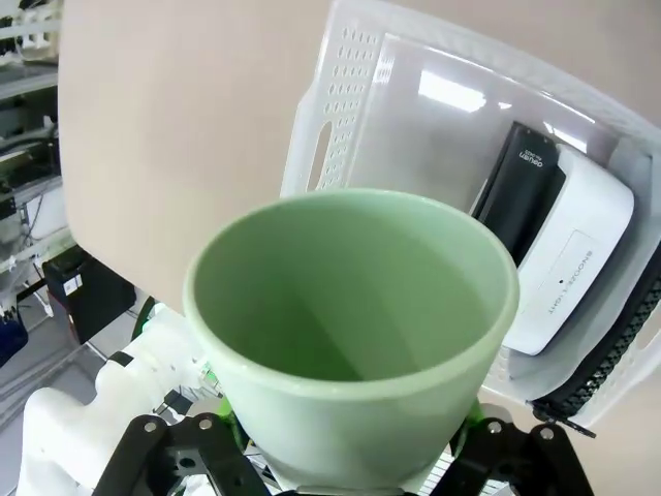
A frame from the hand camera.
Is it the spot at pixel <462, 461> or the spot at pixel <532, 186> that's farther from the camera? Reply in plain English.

The spot at pixel <532, 186> is farther.

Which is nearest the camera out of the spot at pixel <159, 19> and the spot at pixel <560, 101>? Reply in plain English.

Going with the spot at pixel <560, 101>.

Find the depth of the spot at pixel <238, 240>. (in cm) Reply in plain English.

Somewhere near 11.2 cm.

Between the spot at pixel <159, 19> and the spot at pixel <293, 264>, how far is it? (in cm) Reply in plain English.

34.7 cm or so.

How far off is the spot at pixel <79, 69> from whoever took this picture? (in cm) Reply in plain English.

Roughly 40.1 cm.

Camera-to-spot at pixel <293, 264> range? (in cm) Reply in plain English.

It's 13.0 cm away.

